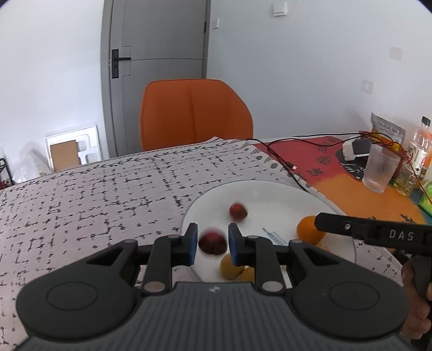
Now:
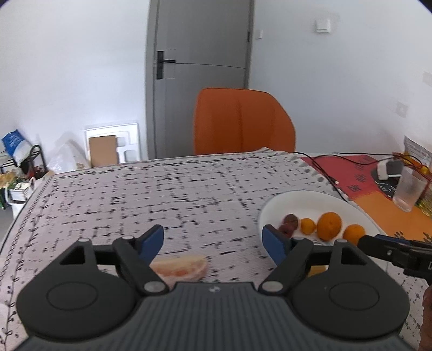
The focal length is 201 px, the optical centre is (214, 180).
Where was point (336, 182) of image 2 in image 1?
[294, 167]
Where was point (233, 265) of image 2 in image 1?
hidden
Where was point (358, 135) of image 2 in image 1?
[321, 116]
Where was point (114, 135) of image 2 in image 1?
[74, 140]
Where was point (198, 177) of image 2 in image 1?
[134, 176]
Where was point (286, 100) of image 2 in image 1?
[244, 87]
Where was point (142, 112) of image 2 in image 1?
[100, 113]
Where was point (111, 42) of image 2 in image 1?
[67, 45]
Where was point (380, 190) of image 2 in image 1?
[347, 172]
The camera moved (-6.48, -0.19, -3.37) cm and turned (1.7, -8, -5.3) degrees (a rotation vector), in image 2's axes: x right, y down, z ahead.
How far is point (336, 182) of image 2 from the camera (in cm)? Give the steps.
Same point in image 1: (294, 167)
Lens distortion: too large to triangulate
Estimated depth ≈ 43.7 cm
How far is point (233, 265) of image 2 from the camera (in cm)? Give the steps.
Same point in image 1: hidden, so can't triangulate
Estimated depth ≈ 22.9 cm
